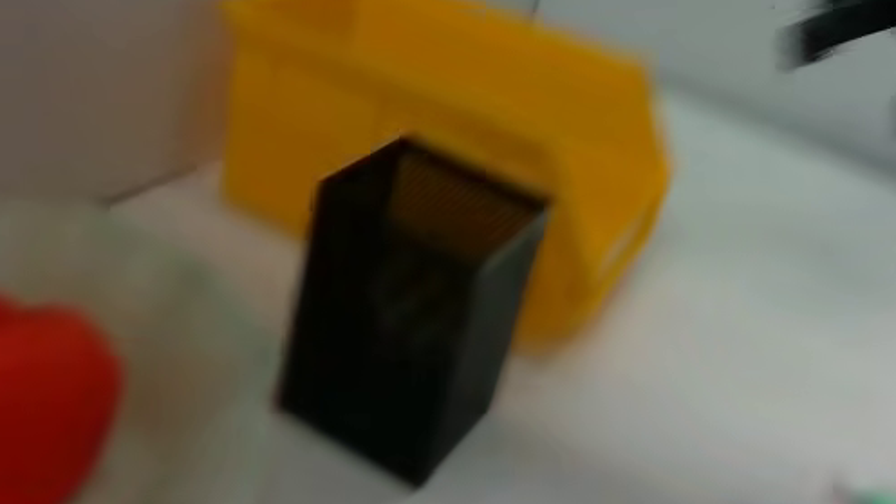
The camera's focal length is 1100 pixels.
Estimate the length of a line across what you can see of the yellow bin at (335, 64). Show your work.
Real size ~ 23.8 cm
Edges: (236, 66), (649, 230)
Size in pixels = sqrt((649 - 236)**2 + (230 - 66)**2) = 444 px
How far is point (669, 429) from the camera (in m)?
0.509
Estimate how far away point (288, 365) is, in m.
0.446
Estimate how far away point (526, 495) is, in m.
0.447
